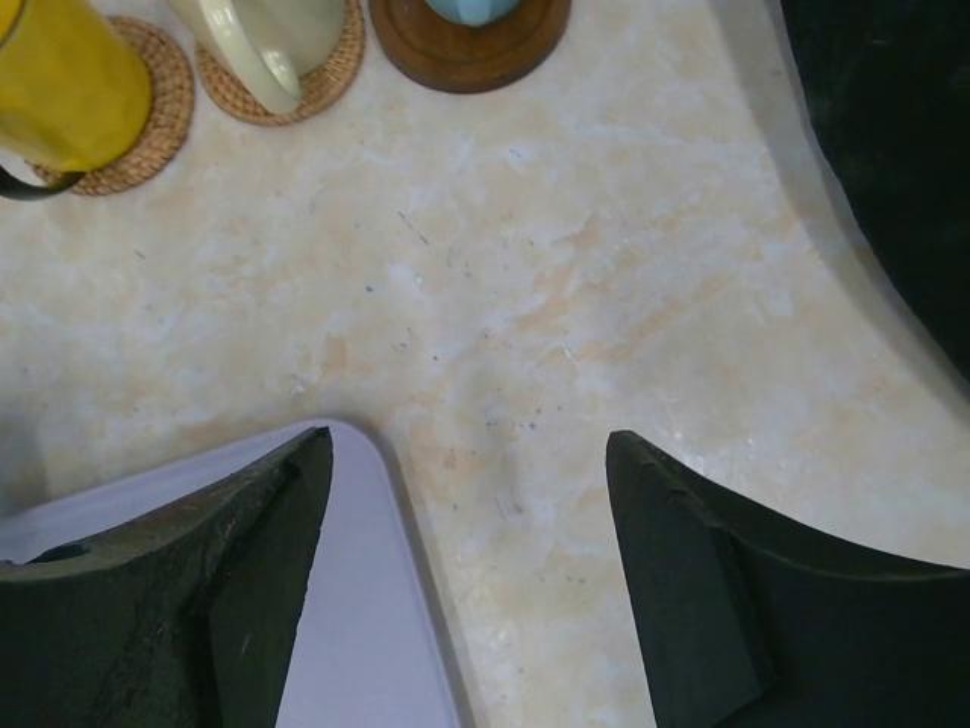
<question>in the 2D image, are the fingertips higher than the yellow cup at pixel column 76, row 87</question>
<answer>No.</answer>
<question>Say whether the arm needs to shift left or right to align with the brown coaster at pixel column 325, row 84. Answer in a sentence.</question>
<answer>To reach the brown coaster at pixel column 325, row 84, the hand has to go left.</answer>
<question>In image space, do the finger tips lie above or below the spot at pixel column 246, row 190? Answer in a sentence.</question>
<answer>In the picture, the finger tips are below the spot at pixel column 246, row 190.</answer>
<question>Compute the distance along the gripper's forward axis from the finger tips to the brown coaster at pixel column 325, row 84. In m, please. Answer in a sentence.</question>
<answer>The along-axis distance from the fingertips to the brown coaster at pixel column 325, row 84 works out to 0.242 metres.</answer>
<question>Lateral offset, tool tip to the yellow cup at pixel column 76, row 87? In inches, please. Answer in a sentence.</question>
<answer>Measured sideways from the fingers, the position of the yellow cup at pixel column 76, row 87 is 7.3 inches left.</answer>
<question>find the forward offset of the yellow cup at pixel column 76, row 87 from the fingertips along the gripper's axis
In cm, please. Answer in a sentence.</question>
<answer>The approach-axis offset between the TCP and the yellow cup at pixel column 76, row 87 is 19.7 centimetres.</answer>
